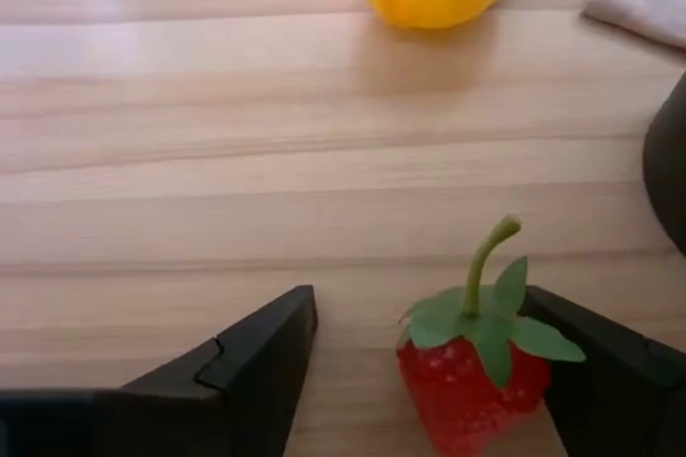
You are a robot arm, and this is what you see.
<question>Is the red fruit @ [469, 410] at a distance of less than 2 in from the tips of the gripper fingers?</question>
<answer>Yes.</answer>
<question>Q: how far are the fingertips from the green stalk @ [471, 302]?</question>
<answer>3.1 cm.</answer>
